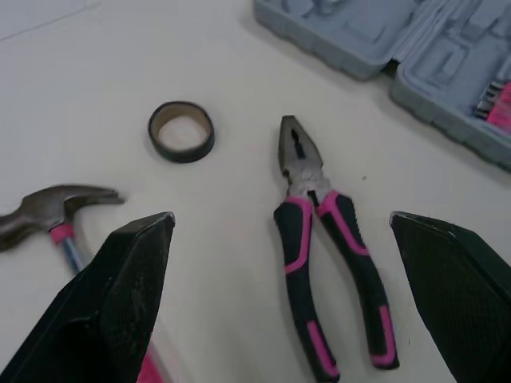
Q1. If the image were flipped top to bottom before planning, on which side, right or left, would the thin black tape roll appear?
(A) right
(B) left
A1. B

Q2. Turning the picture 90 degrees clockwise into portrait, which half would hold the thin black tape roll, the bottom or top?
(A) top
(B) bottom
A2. A

